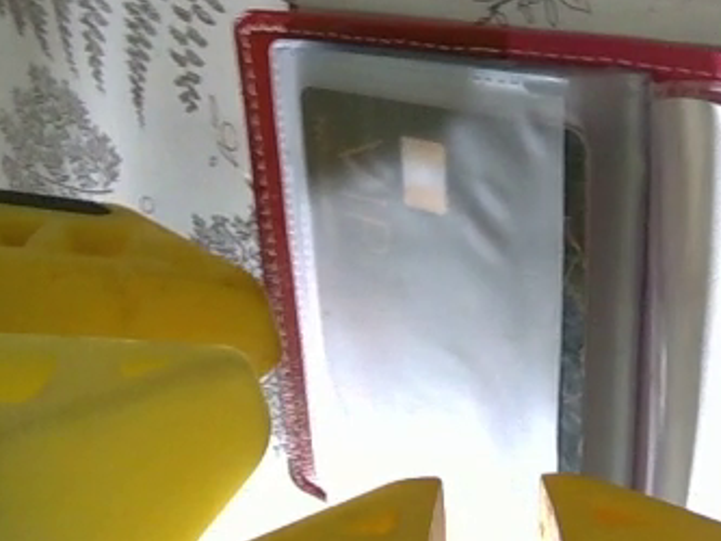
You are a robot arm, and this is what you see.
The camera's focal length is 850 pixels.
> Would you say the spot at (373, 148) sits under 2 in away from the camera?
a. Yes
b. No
b
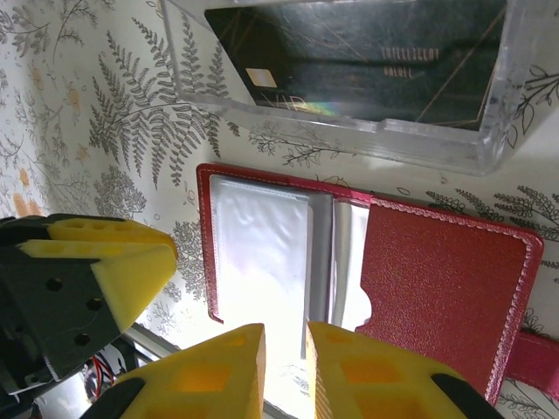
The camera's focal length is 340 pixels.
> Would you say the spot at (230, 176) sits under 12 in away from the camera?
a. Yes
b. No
a
